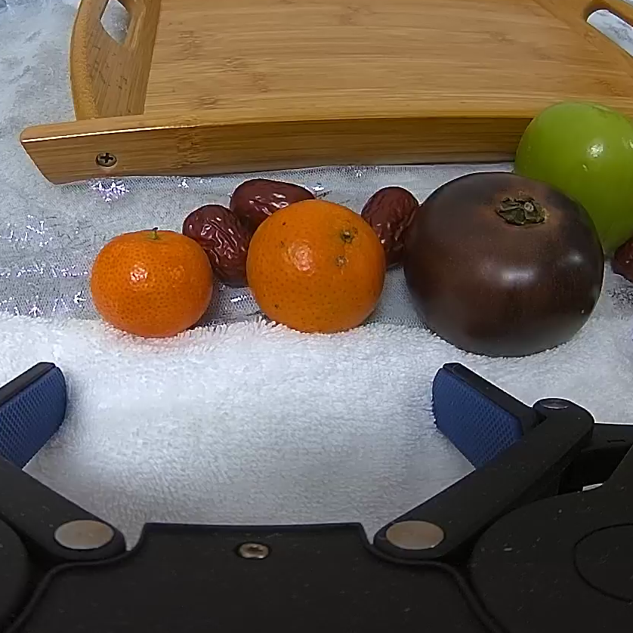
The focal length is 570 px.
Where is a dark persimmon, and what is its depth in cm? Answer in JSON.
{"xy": [505, 263], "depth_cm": 14.7}
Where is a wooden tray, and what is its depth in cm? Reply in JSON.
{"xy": [332, 142], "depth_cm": 21.3}
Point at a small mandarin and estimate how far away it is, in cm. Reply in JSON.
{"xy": [149, 281], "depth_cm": 15.5}
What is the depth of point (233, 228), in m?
0.184
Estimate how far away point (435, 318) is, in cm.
15.9
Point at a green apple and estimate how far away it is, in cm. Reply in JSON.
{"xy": [585, 170], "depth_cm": 17.3}
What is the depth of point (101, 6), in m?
0.278
